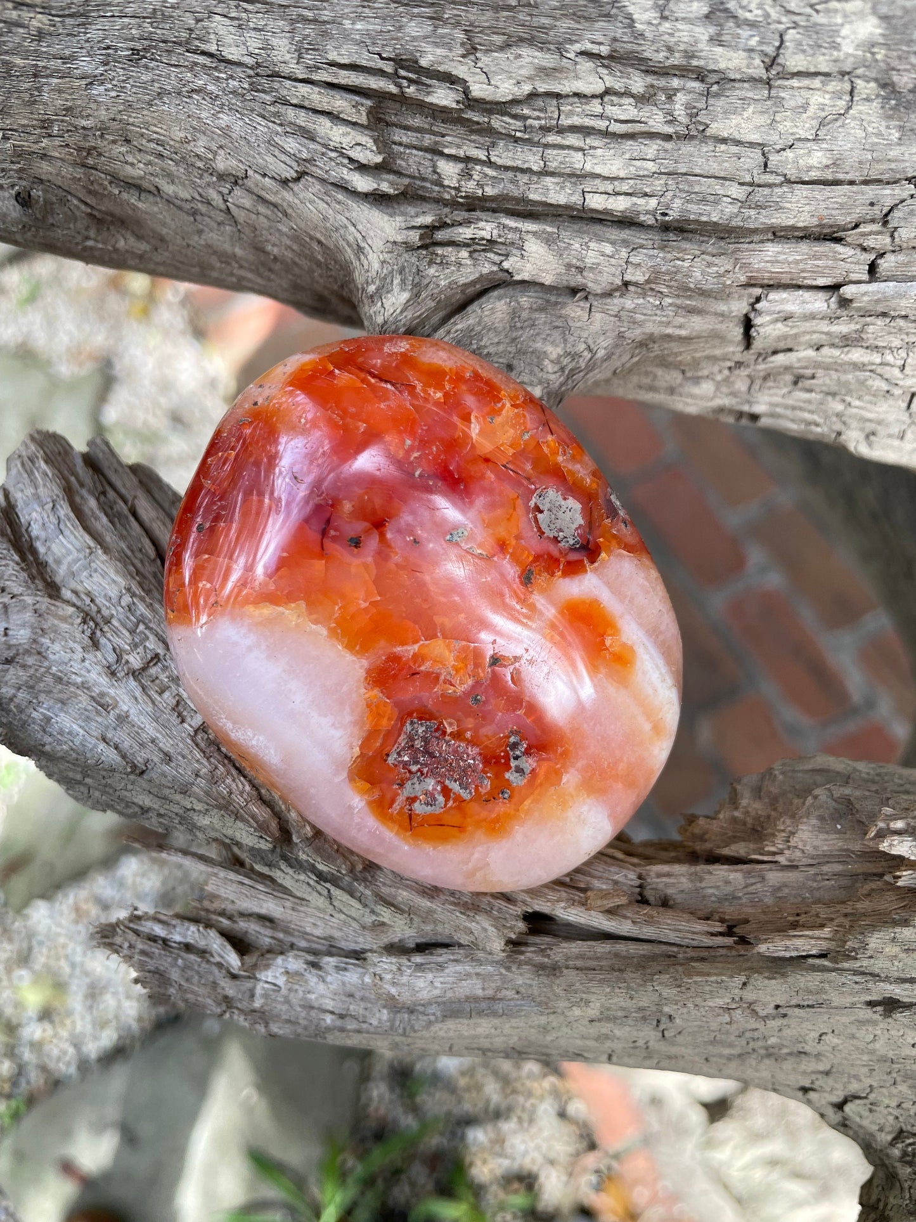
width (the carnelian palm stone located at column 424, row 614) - 5.4 cm
